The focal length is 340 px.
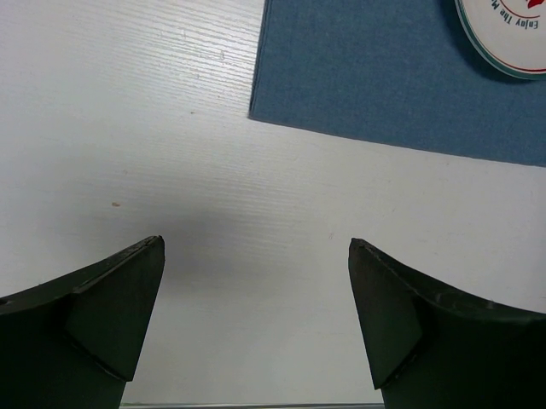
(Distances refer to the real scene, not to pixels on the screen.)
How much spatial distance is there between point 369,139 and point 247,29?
0.470 ft

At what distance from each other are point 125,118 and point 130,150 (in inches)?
1.00

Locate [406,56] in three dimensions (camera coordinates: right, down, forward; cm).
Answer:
(12.5, -13.5, 29.6)

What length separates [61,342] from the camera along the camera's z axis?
0.078m

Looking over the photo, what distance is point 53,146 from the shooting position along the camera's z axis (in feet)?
0.865

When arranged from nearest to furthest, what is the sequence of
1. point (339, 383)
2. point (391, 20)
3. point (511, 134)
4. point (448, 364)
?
1. point (448, 364)
2. point (391, 20)
3. point (511, 134)
4. point (339, 383)

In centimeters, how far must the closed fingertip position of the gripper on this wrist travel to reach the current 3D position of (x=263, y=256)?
17.5

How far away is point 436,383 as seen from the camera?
2.86 inches

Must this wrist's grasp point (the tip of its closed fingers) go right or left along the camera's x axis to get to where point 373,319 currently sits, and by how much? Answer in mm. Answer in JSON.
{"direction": "right", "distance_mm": 42}

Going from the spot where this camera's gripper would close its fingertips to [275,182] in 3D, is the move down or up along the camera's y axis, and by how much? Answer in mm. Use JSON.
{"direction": "up", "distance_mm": 39}

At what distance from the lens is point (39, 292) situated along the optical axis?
0.278 feet

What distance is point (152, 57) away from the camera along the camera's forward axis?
260 mm

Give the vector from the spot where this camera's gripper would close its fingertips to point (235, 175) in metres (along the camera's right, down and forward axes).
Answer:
(-0.022, -0.046, 0.147)

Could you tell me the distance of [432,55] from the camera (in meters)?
0.300

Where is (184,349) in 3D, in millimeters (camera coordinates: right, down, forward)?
(-82, 142, 333)

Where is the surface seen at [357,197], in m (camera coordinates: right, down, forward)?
(0.088, -0.010, 0.324)

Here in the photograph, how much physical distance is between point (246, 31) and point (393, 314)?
25.0cm

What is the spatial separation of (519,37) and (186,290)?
0.393 meters

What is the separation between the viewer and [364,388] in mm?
390

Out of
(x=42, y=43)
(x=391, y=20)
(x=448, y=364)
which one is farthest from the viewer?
(x=391, y=20)

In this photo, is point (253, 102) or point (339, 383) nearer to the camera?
point (253, 102)

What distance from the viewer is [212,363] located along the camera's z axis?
0.343 metres

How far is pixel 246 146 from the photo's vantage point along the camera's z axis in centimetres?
29.2

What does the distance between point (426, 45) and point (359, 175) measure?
0.128 m

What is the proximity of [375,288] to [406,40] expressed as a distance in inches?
10.49

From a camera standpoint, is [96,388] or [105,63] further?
[105,63]

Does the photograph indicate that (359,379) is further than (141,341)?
Yes
